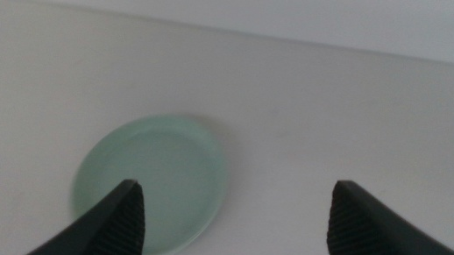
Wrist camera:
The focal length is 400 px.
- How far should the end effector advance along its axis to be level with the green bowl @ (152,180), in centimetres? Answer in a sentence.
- The forward distance from the fingertips along the approach axis to the green bowl @ (152,180) is 33.6 cm.
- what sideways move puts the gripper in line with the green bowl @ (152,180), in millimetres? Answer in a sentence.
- The arm's lateral step to align the jaws with the green bowl @ (152,180) is 88 mm to the left.
